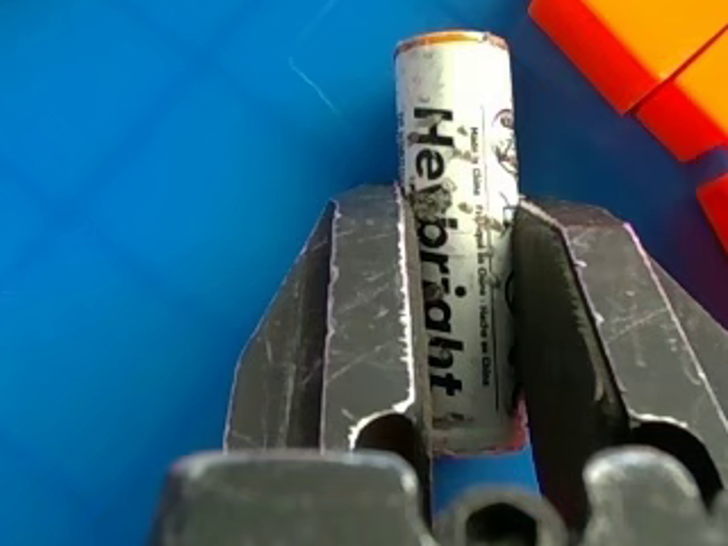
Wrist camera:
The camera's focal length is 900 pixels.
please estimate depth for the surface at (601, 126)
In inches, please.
4.5 inches or so.
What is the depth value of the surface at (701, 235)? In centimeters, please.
Approximately 11.4 centimeters.
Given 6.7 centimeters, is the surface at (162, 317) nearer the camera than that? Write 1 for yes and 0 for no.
0
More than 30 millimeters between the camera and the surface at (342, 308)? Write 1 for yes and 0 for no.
1
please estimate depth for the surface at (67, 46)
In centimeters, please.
The camera is 11.1 centimeters from the surface at (67, 46).
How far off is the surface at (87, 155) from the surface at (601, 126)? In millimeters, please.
Just about 65 millimeters.
